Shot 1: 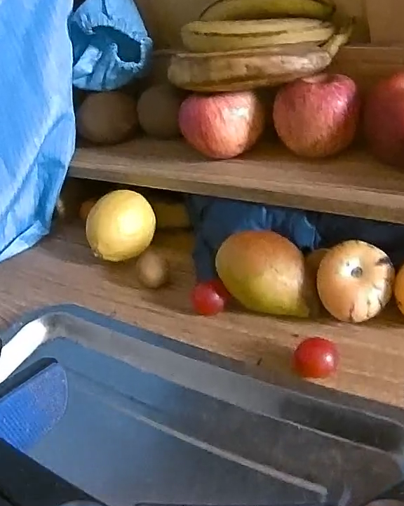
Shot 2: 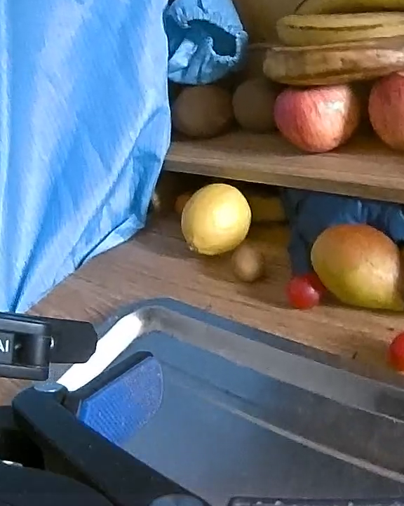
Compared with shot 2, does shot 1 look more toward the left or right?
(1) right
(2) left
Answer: 1
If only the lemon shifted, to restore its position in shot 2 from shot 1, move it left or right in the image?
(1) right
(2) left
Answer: 1
